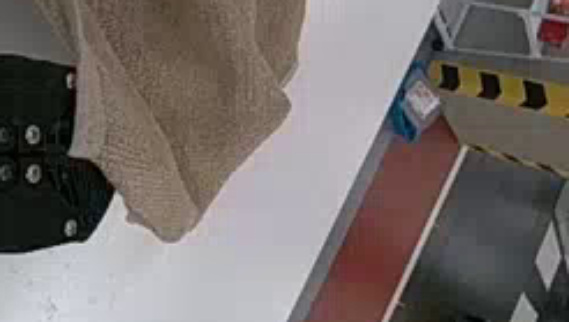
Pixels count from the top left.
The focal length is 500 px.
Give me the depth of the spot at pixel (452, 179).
3092 mm
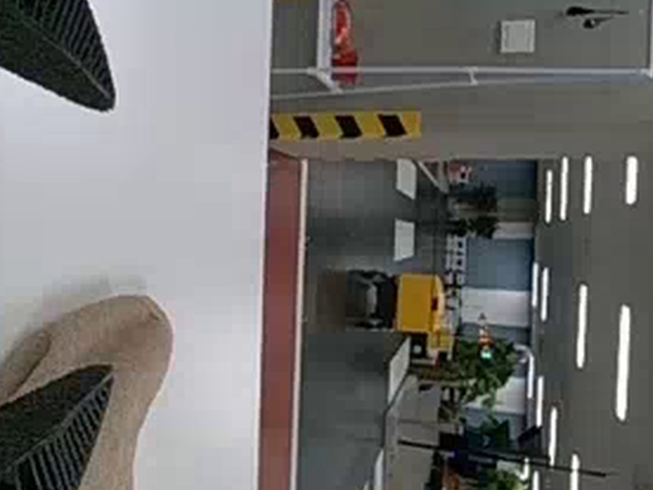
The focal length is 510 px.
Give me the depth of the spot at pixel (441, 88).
2073 mm
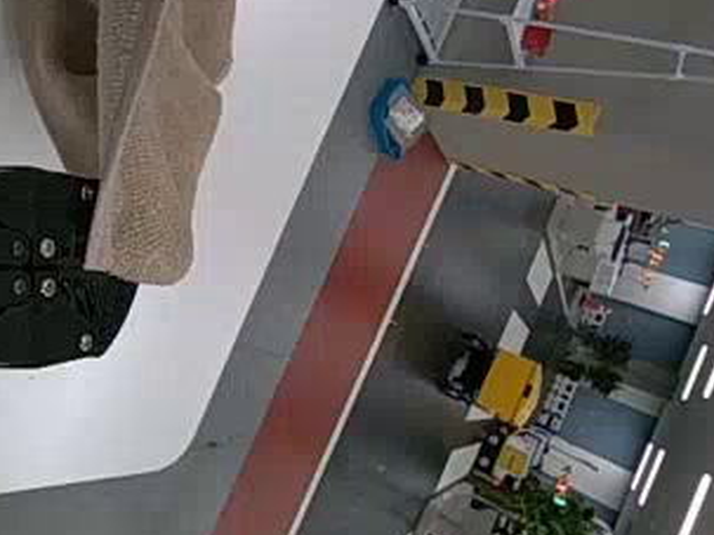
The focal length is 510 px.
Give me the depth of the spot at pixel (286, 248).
1981 mm
